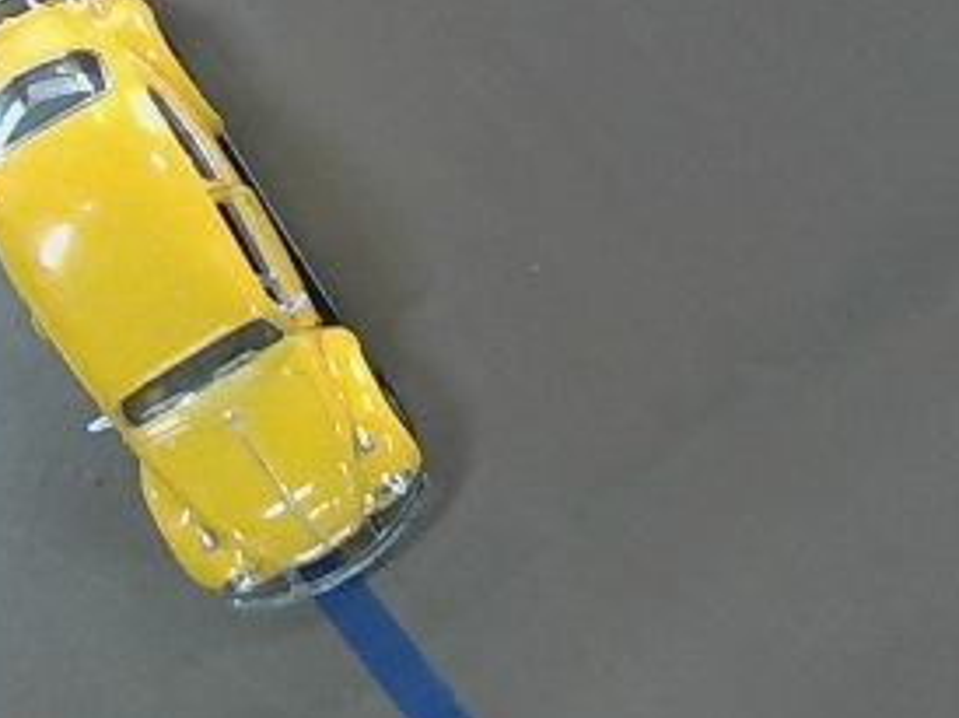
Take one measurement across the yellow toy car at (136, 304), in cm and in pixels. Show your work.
True span ≈ 4.5 cm
Endpoints: (59, 352), (274, 220)
Span in the image = √((274 − 59)² + (352 − 220)²) = 252 px
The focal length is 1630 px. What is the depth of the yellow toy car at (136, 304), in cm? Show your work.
Depth = focal length × true span / span in the image = 1630 × 4.5 / 252 = 29.1 cm
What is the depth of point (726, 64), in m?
0.324
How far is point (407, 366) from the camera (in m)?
0.321
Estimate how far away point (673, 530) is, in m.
0.320
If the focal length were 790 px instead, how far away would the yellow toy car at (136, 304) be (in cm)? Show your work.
Depth = focal length × true span / span in the image = 790 × 4.5 / 252 = 14.1 cm
